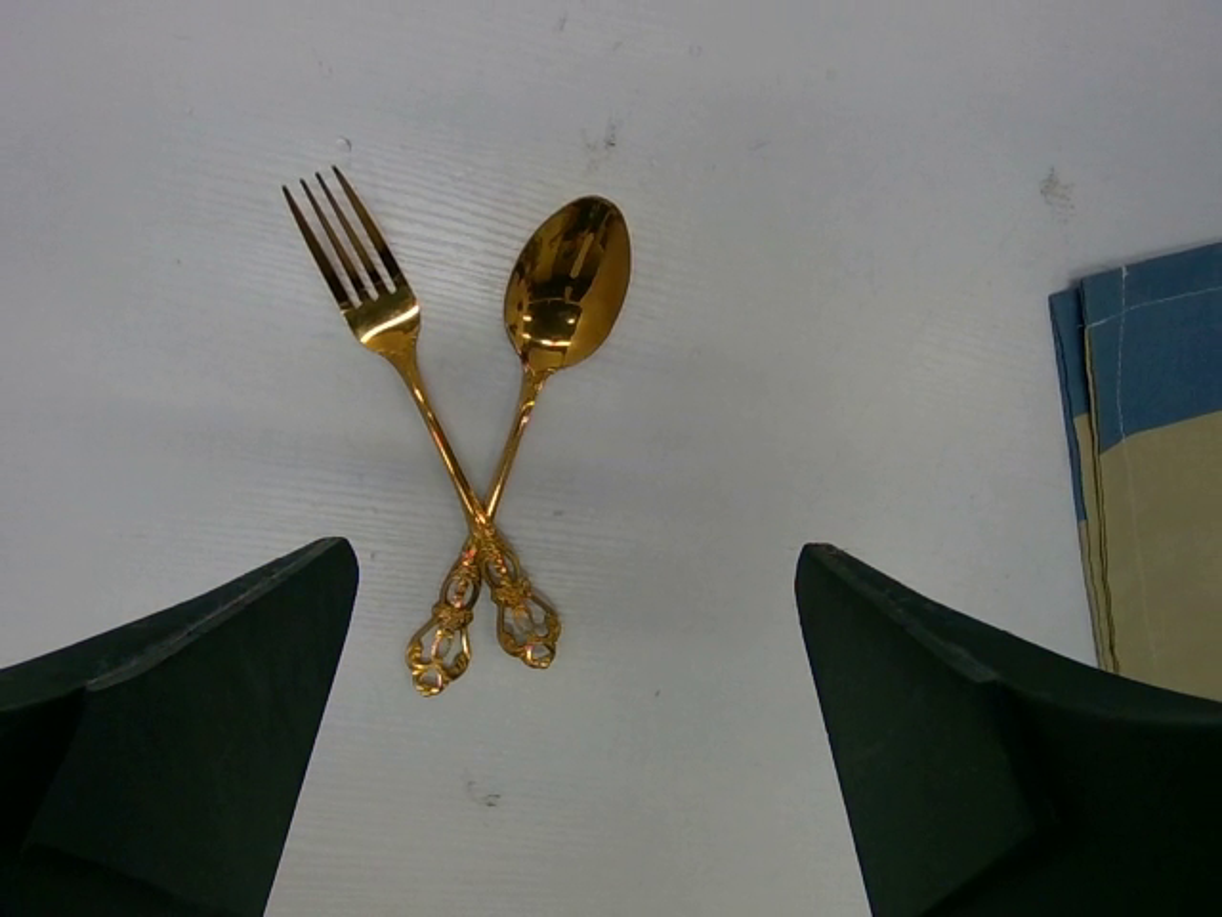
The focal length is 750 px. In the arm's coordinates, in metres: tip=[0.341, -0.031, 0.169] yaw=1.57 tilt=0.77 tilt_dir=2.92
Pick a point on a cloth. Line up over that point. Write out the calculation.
Cloth: at (1138, 325)
Spot straight below the gripper: (513, 462)
Gap right in the image ≈ 0.276 m
Gap up in the image ≈ 0.055 m
Image right, in the arm's axes = (cos(yaw), sin(yaw)) = (cos(1.57), sin(1.57)) = (0.001, 1.000)
Image up, in the arm's axes = (-sin(yaw), cos(yaw)) = (-1.000, 0.001)
Move = gap right × image right + gap up × image up = 0.276 × (0.001, 1.000) + 0.055 × (-1.000, 0.001) = (-0.055, 0.276) m
New position = tip + move = (0.341, -0.031) + (-0.055, 0.276) = (0.286, 0.245) m
Length of the move = √((-0.055)² + 0.276²) = 0.281 m
Lined up before the move (within 0.02 m)? 0.281 ≥ 0.02, so no
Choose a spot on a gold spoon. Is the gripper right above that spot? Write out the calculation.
Gold spoon: at (566, 291)
Spot straight below the gripper: (513, 462)
Gap right in the image ≈ 0.017 m
Gap up in the image ≈ 0.063 m
Image right, in the arm's axes = (cos(yaw), sin(yaw)) = (cos(1.57), sin(1.57)) = (0.001, 1.000)
Image up, in the arm's axes = (-sin(yaw), cos(yaw)) = (-1.000, 0.001)
Move = gap right × image right + gap up × image up = 0.017 × (0.001, 1.000) + 0.063 × (-1.000, 0.001) = (-0.063, 0.017) m
New position = tip + move = (0.341, -0.031) + (-0.063, 0.017) = (0.278, -0.014) m
Length of the move = √((-0.063)² + 0.017²) = 0.065 m
Lined up (within 0.02 m)? 0.065 ≥ 0.02, so no
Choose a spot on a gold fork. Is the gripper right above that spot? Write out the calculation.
Gold fork: at (384, 316)
Spot straight below the gripper: (513, 462)
Gap right in the image ≈ -0.047 m
Gap up in the image ≈ 0.055 m
Image right, in the arm's axes = (cos(yaw), sin(yaw)) = (cos(1.57), sin(1.57)) = (0.001, 1.000)
Image up, in the arm's axes = (-sin(yaw), cos(yaw)) = (-1.000, 0.001)
Move = gap right × image right + gap up × image up = -0.047 × (0.001, 1.000) + 0.055 × (-1.000, 0.001) = (-0.055, -0.047) m
New position = tip + move = (0.341, -0.031) + (-0.055, -0.047) = (0.286, -0.078) m
Length of the move = √((-0.055)² + (-0.047)²) = 0.072 m
Lined up (within 0.02 m)? 0.072 ≥ 0.02, so no
